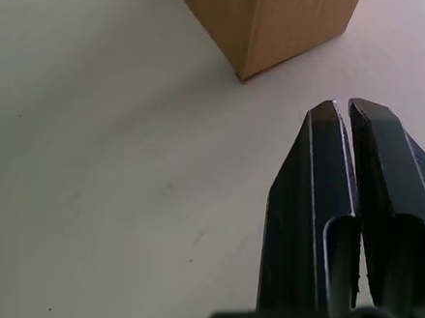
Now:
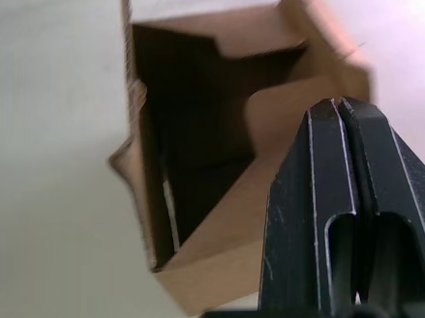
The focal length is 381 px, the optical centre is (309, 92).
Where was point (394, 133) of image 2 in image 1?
on the gripper
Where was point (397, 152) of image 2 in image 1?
on the gripper
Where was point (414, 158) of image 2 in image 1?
on the gripper
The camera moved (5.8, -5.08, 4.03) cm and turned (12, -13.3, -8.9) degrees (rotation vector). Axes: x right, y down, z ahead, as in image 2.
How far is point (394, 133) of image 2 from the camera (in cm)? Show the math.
Match in image 1: it moves with the camera, so can't triangulate
Estimated depth ≈ 7.4 cm
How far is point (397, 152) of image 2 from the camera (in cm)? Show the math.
Match in image 1: it moves with the camera, so can't triangulate
Estimated depth ≈ 7.0 cm
